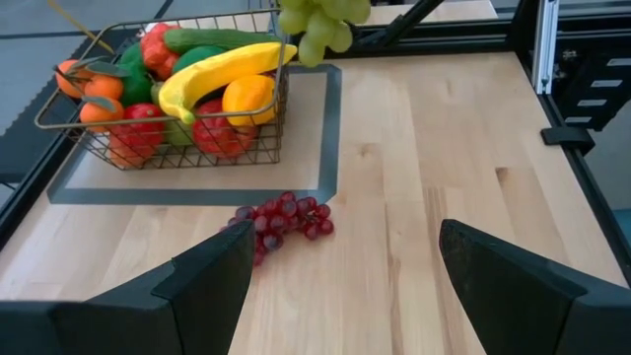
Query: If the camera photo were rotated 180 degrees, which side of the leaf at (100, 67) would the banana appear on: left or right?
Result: Left
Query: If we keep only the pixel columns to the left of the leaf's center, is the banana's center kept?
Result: No
